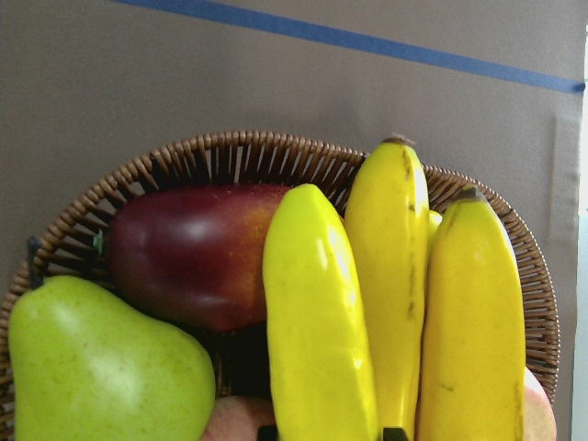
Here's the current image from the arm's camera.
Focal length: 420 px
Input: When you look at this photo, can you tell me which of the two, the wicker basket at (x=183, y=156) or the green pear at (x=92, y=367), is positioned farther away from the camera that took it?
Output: The wicker basket
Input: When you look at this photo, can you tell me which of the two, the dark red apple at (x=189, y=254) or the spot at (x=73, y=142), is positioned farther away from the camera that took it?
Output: The spot at (x=73, y=142)
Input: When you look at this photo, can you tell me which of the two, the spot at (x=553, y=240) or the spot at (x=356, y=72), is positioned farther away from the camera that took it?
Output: The spot at (x=553, y=240)
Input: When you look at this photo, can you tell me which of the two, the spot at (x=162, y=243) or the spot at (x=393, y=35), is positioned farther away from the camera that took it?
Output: The spot at (x=393, y=35)
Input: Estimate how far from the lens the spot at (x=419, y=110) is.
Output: 11.1 in
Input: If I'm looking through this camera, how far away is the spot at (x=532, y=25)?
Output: 12.5 in
